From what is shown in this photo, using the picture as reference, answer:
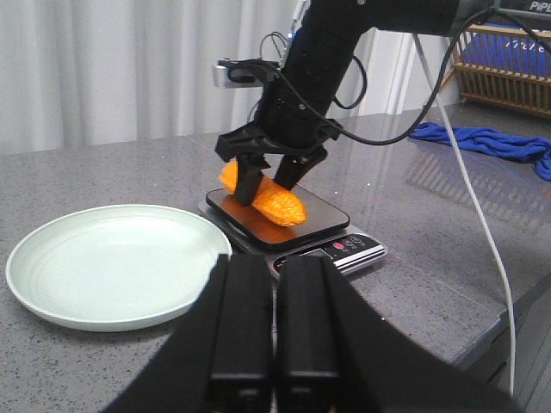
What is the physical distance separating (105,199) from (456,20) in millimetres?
450

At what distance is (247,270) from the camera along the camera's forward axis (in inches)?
4.06

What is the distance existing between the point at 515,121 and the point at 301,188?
97.5 centimetres

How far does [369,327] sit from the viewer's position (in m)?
0.077

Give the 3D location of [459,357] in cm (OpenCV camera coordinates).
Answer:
(15.4, 14.3, 35.7)

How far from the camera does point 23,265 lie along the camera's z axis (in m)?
0.380

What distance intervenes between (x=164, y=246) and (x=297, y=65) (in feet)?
0.760

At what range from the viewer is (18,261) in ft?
1.236

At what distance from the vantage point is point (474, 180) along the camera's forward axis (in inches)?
30.29

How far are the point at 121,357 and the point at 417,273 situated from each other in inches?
12.11

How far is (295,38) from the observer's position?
1.233 ft

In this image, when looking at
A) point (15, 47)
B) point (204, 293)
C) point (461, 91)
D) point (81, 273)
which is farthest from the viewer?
point (461, 91)

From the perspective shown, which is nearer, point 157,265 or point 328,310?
point 328,310

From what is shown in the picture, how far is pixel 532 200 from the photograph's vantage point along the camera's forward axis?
70.4cm

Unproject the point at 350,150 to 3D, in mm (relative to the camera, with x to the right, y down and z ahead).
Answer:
(153, -76, 863)

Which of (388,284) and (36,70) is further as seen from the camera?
(36,70)

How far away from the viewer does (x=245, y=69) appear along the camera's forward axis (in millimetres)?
408

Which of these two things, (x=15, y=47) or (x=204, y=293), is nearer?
(x=204, y=293)

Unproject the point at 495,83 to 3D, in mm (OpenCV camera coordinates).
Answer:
(689, -328, 1338)

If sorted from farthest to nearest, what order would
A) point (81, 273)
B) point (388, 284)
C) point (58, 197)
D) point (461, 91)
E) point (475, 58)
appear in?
point (461, 91) → point (475, 58) → point (58, 197) → point (388, 284) → point (81, 273)

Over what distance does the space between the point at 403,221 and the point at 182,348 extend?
1.778ft

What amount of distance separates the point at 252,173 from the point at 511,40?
113.0cm

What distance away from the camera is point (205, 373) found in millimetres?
66
